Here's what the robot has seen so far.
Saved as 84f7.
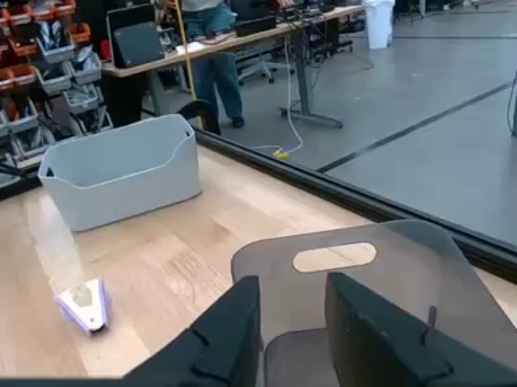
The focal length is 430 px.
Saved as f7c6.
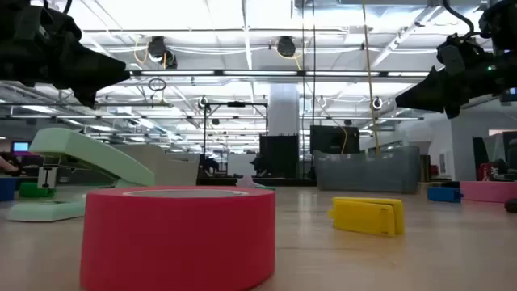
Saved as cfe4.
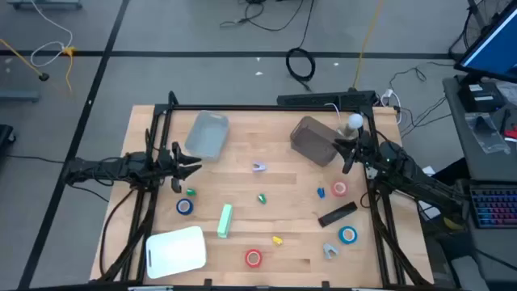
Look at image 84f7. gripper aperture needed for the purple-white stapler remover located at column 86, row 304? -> Roughly 3.4 centimeters
